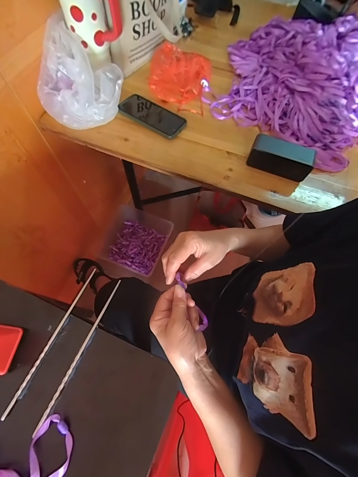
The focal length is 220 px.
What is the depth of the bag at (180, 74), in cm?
57.4
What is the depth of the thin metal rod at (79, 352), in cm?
33.0
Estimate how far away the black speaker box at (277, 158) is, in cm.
48.0
